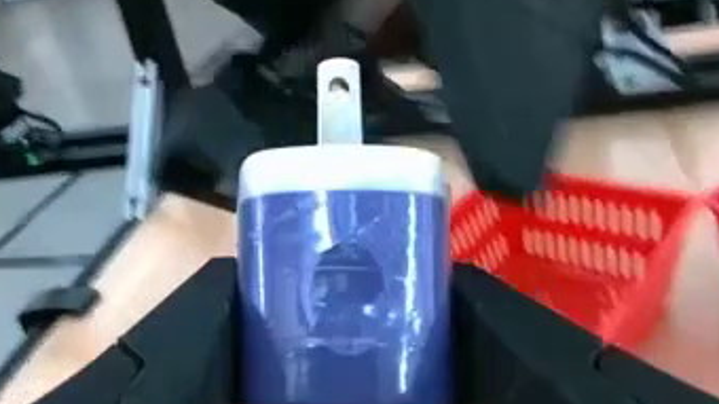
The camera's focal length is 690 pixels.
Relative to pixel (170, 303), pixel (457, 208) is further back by 12.6in.
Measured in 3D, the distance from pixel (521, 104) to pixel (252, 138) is 3.2in.
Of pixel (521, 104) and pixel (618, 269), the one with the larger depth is pixel (618, 269).
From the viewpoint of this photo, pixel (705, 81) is 22.3in away.
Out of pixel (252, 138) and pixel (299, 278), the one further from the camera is pixel (252, 138).
